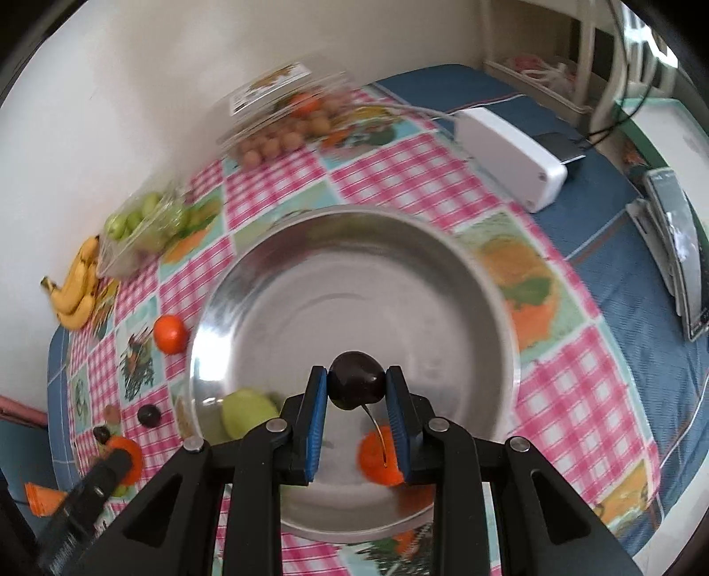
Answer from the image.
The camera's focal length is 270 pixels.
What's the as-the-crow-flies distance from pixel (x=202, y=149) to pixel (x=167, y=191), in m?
Somewhere around 0.125 m.
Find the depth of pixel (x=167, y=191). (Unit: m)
The camera is 0.262 m from pixel (x=167, y=191).
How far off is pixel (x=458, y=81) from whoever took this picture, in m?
0.290 m, roughly.
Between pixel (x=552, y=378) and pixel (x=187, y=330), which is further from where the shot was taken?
That would be pixel (x=187, y=330).
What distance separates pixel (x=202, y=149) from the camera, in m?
That's 0.332 m.
